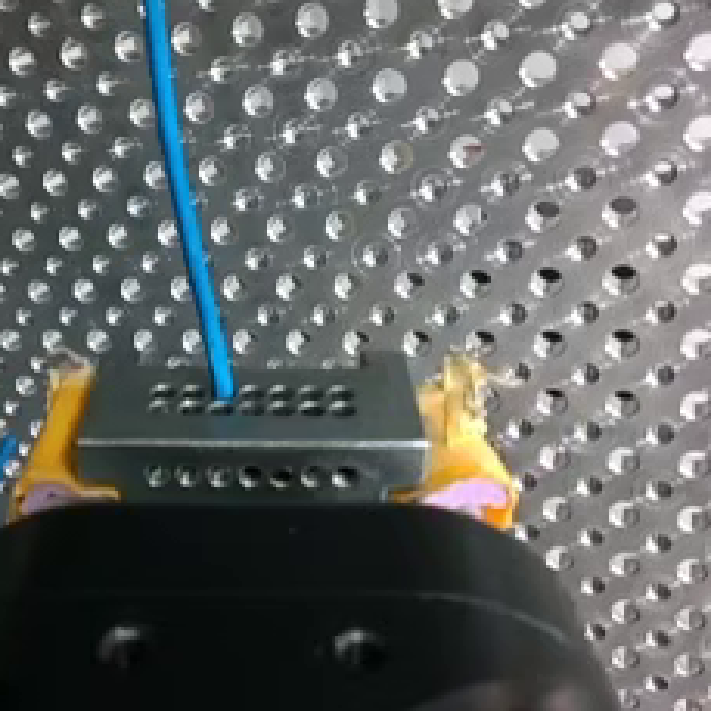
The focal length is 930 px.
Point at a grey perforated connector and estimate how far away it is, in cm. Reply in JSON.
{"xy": [246, 451], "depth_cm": 11.3}
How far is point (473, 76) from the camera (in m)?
0.254
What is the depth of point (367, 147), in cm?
27.6
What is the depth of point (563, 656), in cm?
7.4
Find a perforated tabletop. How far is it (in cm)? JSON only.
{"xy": [600, 203], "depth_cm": 25.8}
